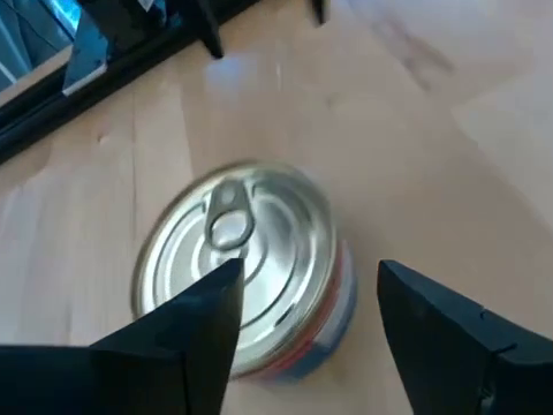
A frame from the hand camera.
Input: From this vantage point, how far off is point (274,286)? In centimetres, please.
Output: Looking through the camera, point (274,286) is about 12 cm away.
Input: From this vantage point, how far off is point (129,174)? In centimetres, please.
Output: Looking through the camera, point (129,174) is about 27 cm away.
Input: From this vantage point, how far off is point (66,202)? In centimetres, please.
Output: Looking through the camera, point (66,202) is about 29 cm away.
Input: From this vantage point, how far off is point (537,153)? In centimetres, please.
Output: Looking through the camera, point (537,153) is about 15 cm away.
Input: From this vantage point, how far off is point (247,72)? In centimetres, please.
Output: Looking through the camera, point (247,72) is about 27 cm away.
Input: From this vantage point, how far off is point (277,276)? In centimetres, please.
Output: Looking through the camera, point (277,276) is about 12 cm away.
Input: Please compute the straight-line distance between point (247,72) and point (66,202). In centimetres, please.
Output: A straight line from point (247,72) to point (66,202) would be 17 cm long.
